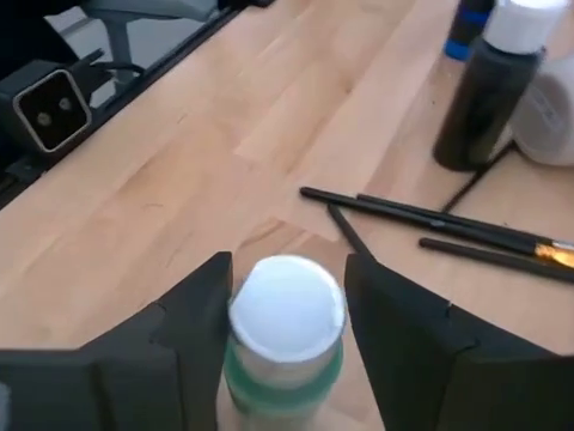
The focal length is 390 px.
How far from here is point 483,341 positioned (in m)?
0.063

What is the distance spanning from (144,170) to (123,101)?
0.268 ft

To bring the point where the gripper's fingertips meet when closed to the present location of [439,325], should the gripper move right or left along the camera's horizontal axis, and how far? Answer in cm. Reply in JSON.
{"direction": "right", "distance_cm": 2.3}

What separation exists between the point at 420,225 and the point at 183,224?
136 millimetres

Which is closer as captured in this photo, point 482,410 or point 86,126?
point 482,410

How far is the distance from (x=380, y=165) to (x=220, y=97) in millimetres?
136

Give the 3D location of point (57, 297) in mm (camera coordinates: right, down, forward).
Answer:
(-121, 43, 195)

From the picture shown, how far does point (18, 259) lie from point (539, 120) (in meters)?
0.312

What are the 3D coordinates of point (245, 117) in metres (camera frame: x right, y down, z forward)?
(-0.031, -0.072, 0.287)

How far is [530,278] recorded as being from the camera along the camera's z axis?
205mm

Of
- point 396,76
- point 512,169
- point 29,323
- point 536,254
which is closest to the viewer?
point 29,323

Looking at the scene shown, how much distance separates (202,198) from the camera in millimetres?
237

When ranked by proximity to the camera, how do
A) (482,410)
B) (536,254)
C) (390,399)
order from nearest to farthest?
1. (482,410)
2. (390,399)
3. (536,254)

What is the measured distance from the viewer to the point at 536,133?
240mm

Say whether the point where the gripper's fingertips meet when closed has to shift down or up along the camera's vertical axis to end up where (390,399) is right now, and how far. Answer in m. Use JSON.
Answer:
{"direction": "down", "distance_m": 0.019}

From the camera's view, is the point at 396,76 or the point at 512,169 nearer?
the point at 512,169

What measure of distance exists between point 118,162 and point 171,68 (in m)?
0.116

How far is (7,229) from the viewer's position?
222mm

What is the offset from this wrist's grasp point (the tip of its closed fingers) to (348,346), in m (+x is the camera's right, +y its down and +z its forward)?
(0.026, 0.042, 0.073)

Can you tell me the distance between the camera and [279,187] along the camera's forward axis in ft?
0.798

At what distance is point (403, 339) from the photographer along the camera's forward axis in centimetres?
7.5

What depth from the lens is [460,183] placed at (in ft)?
0.805

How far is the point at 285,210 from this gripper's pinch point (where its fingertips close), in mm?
125

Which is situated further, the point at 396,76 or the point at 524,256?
the point at 396,76

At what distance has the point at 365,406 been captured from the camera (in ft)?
0.545

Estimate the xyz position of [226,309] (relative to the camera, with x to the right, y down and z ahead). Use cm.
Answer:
(-1.5, 2.2, 9.1)

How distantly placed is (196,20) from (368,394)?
0.393m
